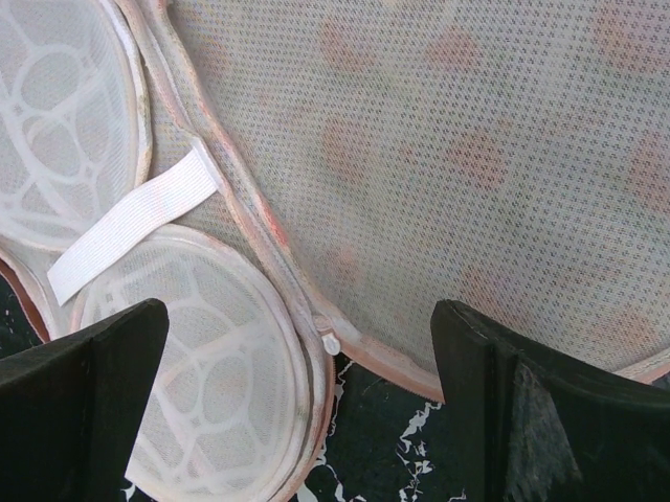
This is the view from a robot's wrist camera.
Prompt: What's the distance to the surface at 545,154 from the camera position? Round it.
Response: 7 in

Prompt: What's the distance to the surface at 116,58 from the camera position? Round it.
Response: 8 in

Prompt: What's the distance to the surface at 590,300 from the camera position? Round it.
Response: 7 in

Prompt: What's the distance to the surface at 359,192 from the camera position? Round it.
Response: 8 in

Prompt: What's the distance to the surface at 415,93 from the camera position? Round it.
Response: 7 in

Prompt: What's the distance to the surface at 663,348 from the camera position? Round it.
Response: 6 in

